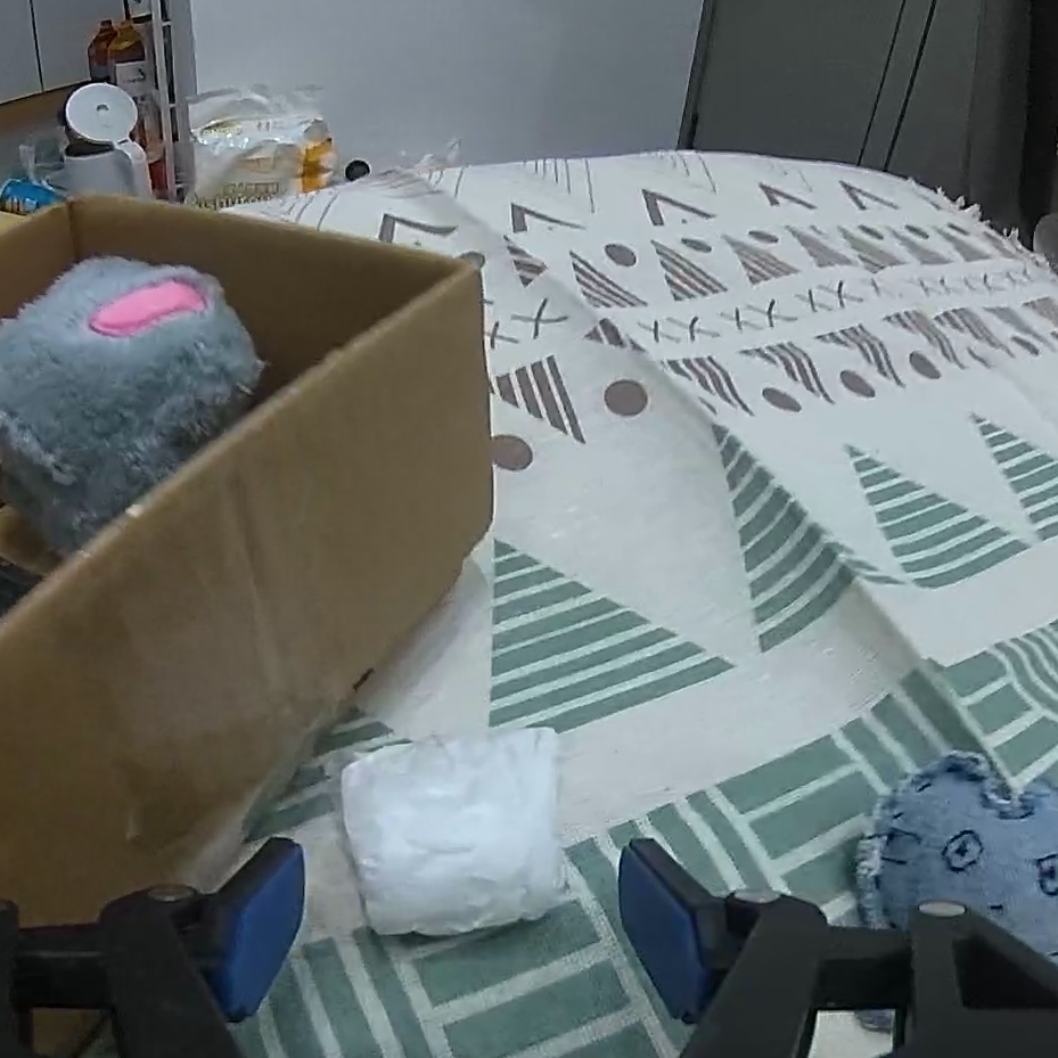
Query: Zoomed in at the bottom of this image and scrolling up, which of the fuzzy gray toy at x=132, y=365 or the white soft roll comes into view first?
Result: the white soft roll
Query: If someone behind the camera can't find the fuzzy gray toy, should I say check to the right or left of the white soft roll?
Result: left
Query: Suppose you trimmed away the right half of the picture. Would most of the fuzzy gray toy remain?
Result: yes
